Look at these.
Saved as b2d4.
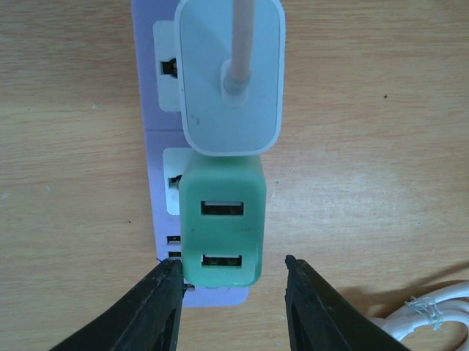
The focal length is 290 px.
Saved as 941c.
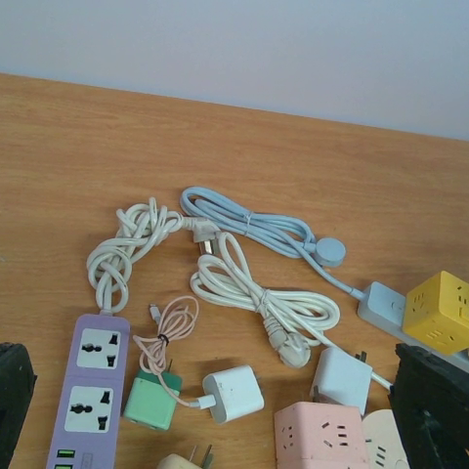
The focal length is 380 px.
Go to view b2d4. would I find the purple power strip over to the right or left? left
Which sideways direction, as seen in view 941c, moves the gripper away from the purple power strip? right
